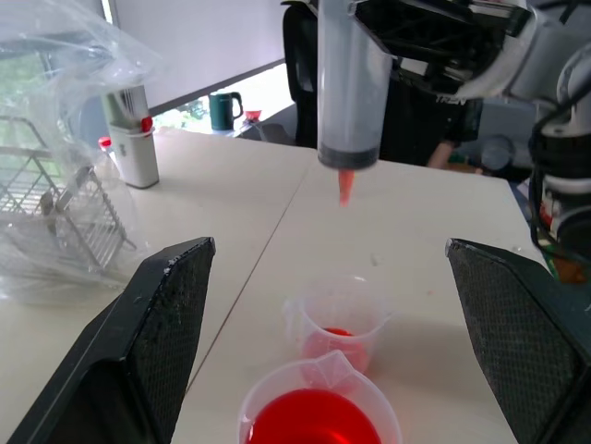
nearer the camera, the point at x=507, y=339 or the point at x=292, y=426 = point at x=507, y=339
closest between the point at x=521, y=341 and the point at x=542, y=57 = point at x=521, y=341
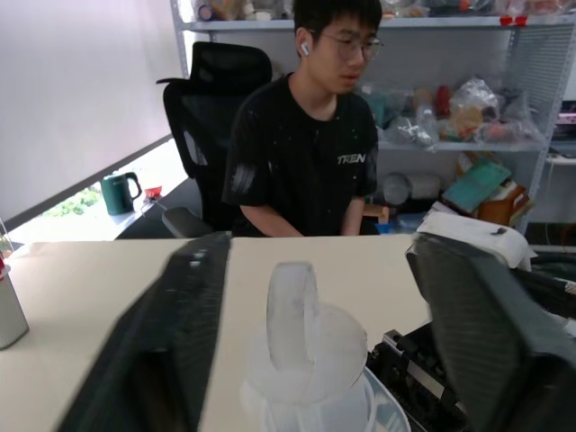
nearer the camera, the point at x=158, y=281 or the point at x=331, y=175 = point at x=158, y=281
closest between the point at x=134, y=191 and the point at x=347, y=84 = point at x=347, y=84
